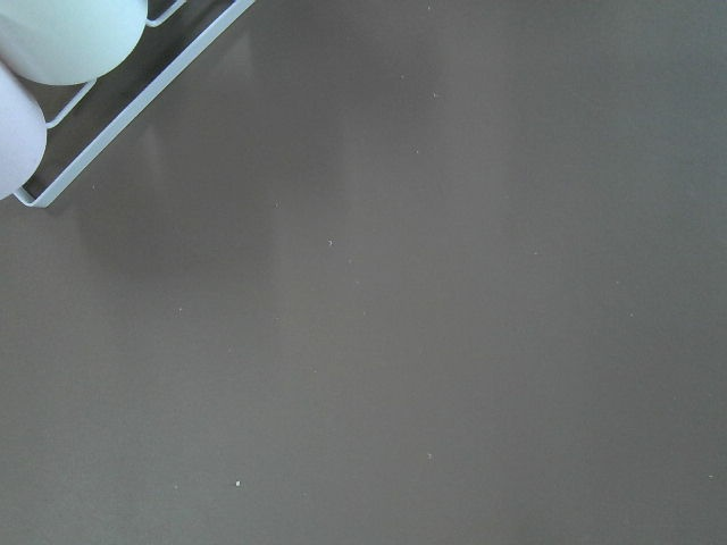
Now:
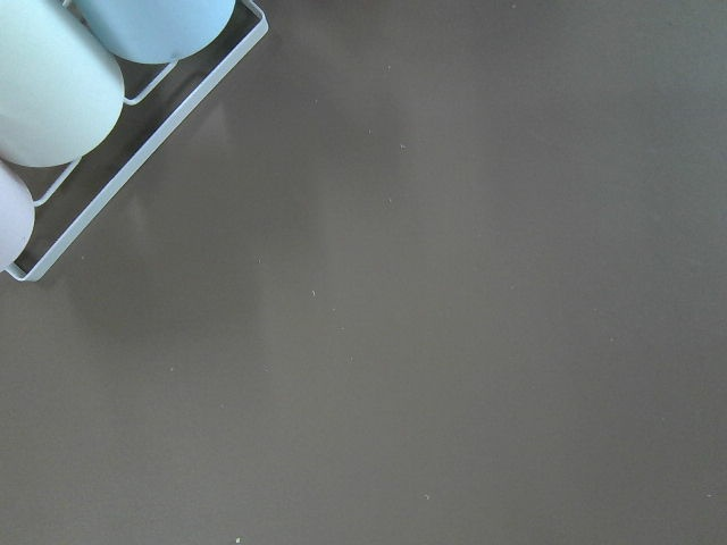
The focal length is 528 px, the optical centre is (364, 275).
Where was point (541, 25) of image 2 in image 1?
out of view
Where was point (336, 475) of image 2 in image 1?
[340, 427]
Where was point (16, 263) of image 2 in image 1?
[24, 188]
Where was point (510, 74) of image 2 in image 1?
[558, 25]
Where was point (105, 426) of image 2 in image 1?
[110, 361]
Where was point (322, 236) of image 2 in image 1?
[343, 184]
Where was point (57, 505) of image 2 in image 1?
[59, 435]
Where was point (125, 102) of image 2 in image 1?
[147, 24]
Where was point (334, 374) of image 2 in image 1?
[345, 327]
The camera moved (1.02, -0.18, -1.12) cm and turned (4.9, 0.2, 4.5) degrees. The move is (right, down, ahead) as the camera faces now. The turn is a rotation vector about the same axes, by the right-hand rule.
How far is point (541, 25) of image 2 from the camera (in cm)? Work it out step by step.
Same point in image 1: out of view, so can't triangulate
Depth ≈ 34.6 cm
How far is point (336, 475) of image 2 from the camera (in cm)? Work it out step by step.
Same point in image 1: (340, 427)
Lens distortion: small
Corrected for the turn = (340, 427) rotated by (-4.9, -0.2, -4.5) degrees = (352, 479)
Shift in x = 352 − 336 = 16 px
Pixels from centre = 352 − 364 = -12 px
Depth = (focal length × move right − pixels from centre × move ahead) / shift = (528 × 1.02 − (-12) × (-1.12)) / 16 = (538.56 − 13.44) / 16 = 525.12 / 16 = 32.8 cm
